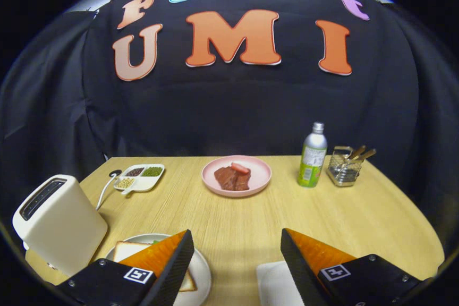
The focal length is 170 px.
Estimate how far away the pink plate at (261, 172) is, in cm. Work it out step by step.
Actual size ≈ 20.7 cm
Opposite edges: (202, 176), (271, 176)
Size in pixels = 271 − 202 = 69 px
Distance from the camera = focal length × actual size ÷ size in pixels = 170 × 20.7 ÷ 69 = 51.0 cm
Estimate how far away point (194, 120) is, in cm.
71.7
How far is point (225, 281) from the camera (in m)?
0.218
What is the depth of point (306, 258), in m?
0.088
